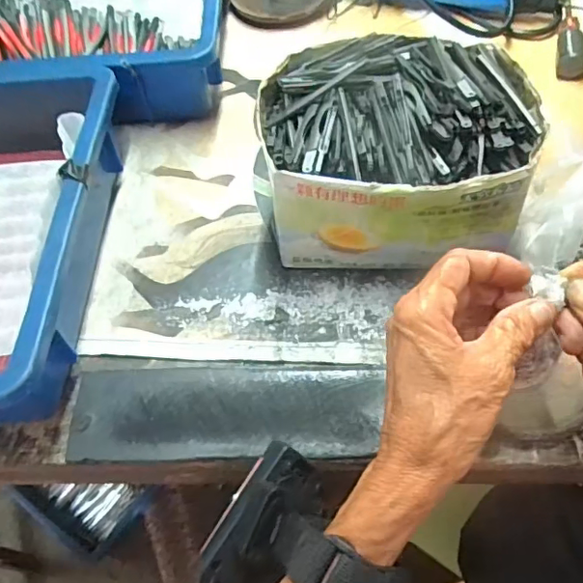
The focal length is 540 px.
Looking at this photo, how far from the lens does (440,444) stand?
0.749 ft

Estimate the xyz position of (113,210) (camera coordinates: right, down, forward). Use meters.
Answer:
(-0.147, -0.067, 0.448)

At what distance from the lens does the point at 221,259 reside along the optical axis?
16.41 inches

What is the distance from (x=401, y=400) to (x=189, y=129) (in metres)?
0.356

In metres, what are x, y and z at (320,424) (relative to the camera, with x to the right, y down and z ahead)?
(0.018, 0.080, 0.327)

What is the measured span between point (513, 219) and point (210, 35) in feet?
0.946

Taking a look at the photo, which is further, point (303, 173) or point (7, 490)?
point (7, 490)

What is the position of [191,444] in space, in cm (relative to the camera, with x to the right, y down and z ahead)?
(-5.9, 9.1, 32.2)

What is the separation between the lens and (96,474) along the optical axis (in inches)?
12.87

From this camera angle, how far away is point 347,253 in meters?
0.380

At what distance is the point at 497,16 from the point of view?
1.766 ft

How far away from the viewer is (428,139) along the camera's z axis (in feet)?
1.088

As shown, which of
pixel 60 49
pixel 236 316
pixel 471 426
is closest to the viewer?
pixel 471 426

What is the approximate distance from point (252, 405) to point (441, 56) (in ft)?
0.865

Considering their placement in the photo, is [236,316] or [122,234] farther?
[122,234]

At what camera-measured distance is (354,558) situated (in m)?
0.224

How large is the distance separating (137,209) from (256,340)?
0.163m

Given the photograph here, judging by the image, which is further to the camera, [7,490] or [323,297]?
[7,490]

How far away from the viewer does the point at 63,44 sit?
1.598 ft

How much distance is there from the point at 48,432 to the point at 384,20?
19.95 inches

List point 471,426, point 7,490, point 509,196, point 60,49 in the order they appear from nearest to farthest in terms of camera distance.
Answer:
point 471,426 < point 509,196 < point 60,49 < point 7,490

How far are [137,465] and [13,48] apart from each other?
0.387 m

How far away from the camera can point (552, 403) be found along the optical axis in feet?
1.073
